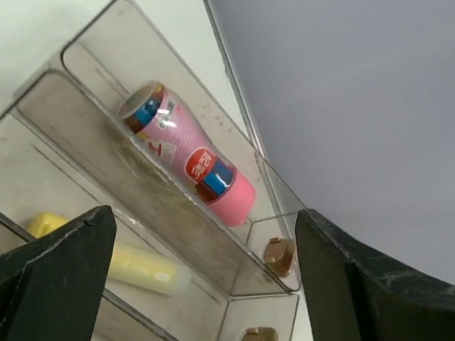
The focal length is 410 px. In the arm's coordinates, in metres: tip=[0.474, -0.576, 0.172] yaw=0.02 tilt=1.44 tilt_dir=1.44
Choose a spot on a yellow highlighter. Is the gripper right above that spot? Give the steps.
Yellow highlighter: pixel (127, 262)
Spot straight below the gripper: (30, 273)
Gap right in the image ≈ 0.055 m
Gap up in the image ≈ 0.016 m
Image right, in the arm's axes = (cos(yaw), sin(yaw)) = (cos(0.02), sin(0.02)) = (1.000, 0.020)
Image up, in the arm's axes = (-sin(yaw), cos(yaw)) = (-0.020, 1.000)
Move = gap right × image right + gap up × image up = 0.055 × (1.000, 0.020) + 0.016 × (-0.020, 1.000) = (0.055, 0.017) m
New position = tip + move = (0.474, -0.576) + (0.055, 0.017) = (0.529, -0.559) m
Length of the move = √(0.055² + 0.017²) = 0.058 m
Lined up (within 0.02 m)? 0.058 ≥ 0.02, so no
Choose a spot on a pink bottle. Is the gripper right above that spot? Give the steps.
Pink bottle: pixel (189, 155)
Spot straight below the gripper: (30, 273)
Gap right in the image ≈ 0.075 m
Gap up in the image ≈ 0.091 m
Image right, in the arm's axes = (cos(yaw), sin(yaw)) = (cos(0.02), sin(0.02)) = (1.000, 0.020)
Image up, in the arm's axes = (-sin(yaw), cos(yaw)) = (-0.020, 1.000)
Move = gap right × image right + gap up × image up = 0.075 × (1.000, 0.020) + 0.091 × (-0.020, 1.000) = (0.073, 0.092) m
New position = tip + move = (0.474, -0.576) + (0.073, 0.092) = (0.547, -0.484) m
Length of the move = √(0.073² + 0.092²) = 0.117 m
Lined up (within 0.02 m)? 0.117 ≥ 0.02, so no
